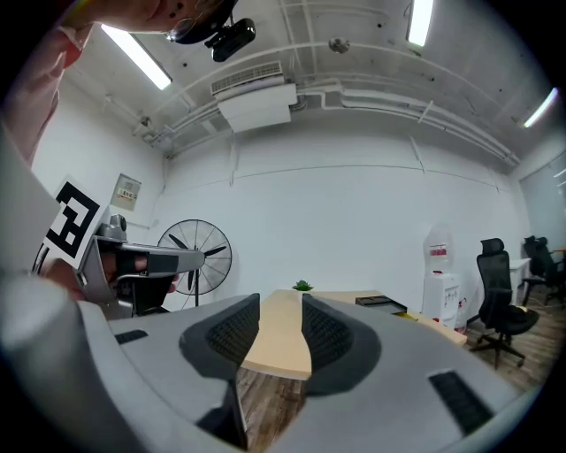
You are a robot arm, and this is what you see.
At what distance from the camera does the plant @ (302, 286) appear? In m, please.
0.89

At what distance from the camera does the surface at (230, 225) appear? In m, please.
1.55

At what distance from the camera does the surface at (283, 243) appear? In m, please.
1.36

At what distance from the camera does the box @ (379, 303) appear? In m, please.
0.59

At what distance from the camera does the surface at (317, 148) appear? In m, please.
1.53

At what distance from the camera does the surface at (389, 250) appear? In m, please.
1.10

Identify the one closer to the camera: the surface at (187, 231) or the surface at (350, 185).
surface at (187, 231)

